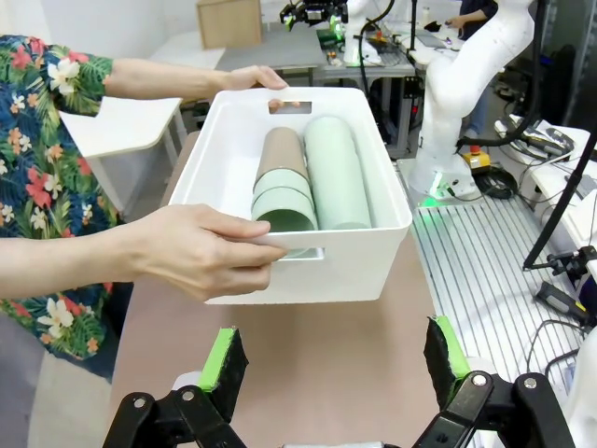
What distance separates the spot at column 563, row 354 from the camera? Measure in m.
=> 0.579 meters
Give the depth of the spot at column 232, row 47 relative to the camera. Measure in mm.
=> 1986 millimeters
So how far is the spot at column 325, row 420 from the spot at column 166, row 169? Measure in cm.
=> 241.2 centimeters
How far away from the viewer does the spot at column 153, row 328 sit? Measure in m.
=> 0.584 meters
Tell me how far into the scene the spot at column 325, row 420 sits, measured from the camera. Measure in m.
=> 0.463 meters
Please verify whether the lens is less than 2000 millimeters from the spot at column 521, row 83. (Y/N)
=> N
